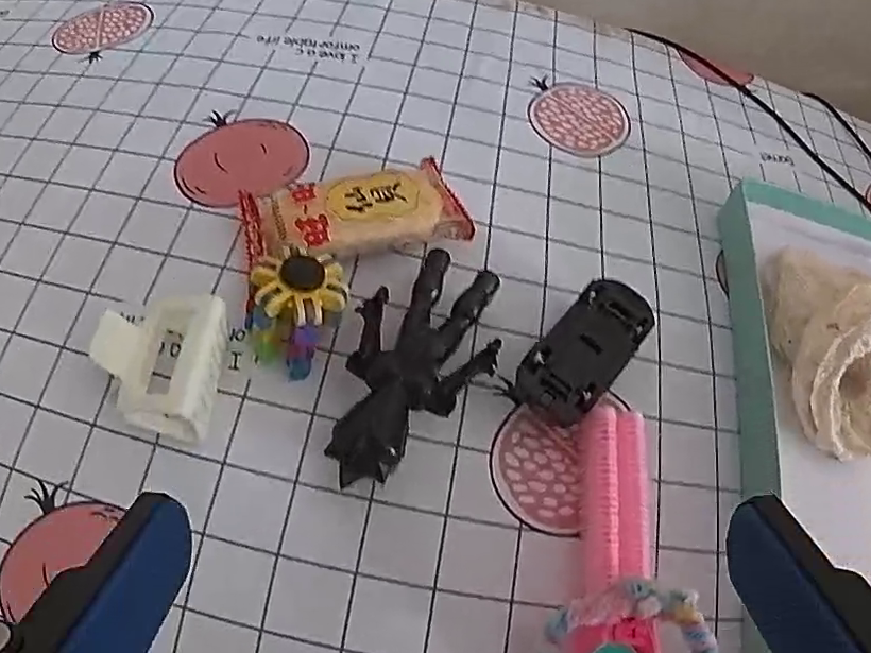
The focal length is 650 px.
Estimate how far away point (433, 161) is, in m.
0.317
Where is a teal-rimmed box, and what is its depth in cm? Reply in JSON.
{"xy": [751, 330], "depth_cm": 28.9}
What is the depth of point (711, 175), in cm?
37.7
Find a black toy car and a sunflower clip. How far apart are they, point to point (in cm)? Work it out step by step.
Black toy car: pixel (586, 351), depth ≈ 26.0 cm
Sunflower clip: pixel (300, 293), depth ≈ 23.8 cm
Difference across the image ≈ 11.3 cm
Depth difference = 26.0 - 23.8 = 2.2 cm
Total distance = √(difference across the image² + depth difference²) = √(11.3² + 2.2²) = 11.5 cm
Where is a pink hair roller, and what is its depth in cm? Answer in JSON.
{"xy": [618, 500], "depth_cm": 23.4}
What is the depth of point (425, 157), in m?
0.318
